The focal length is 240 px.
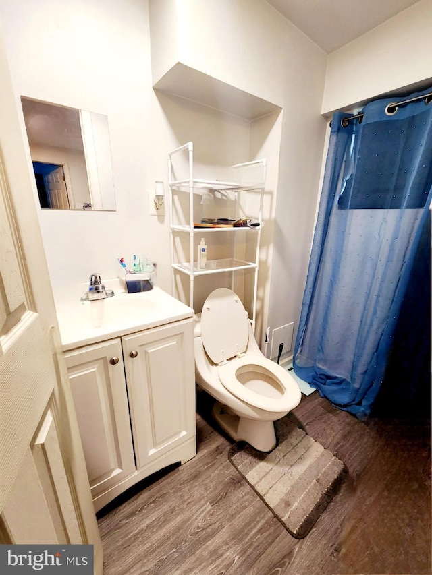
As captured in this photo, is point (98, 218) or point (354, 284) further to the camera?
point (354, 284)

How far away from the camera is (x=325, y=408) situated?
170 centimetres

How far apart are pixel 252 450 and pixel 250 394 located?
0.43m

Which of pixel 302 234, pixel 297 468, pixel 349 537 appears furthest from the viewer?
pixel 302 234

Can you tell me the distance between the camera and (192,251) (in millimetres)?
1270

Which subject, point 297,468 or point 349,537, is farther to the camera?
point 297,468

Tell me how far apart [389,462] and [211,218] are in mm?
1800

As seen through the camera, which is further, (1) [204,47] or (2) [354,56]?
(2) [354,56]

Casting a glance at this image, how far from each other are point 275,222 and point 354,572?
5.59ft

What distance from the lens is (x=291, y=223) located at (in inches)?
67.7

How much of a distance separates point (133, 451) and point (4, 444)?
2.86 ft

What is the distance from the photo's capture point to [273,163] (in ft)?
4.97

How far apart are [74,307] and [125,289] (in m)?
0.26

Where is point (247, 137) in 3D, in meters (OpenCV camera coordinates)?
(0.22, -1.06, 1.65)

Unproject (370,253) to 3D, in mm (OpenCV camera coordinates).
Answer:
(1022, -223, 1552)

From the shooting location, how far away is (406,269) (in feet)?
4.46

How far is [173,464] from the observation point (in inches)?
50.8

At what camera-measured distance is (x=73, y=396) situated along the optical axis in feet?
2.86

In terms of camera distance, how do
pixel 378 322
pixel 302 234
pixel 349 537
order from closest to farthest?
pixel 349 537 < pixel 378 322 < pixel 302 234

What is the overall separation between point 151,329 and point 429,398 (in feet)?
6.12

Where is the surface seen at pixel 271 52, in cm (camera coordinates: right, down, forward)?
(30, -129, 129)

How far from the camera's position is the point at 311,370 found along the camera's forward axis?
6.45 feet

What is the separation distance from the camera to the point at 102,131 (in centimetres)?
116
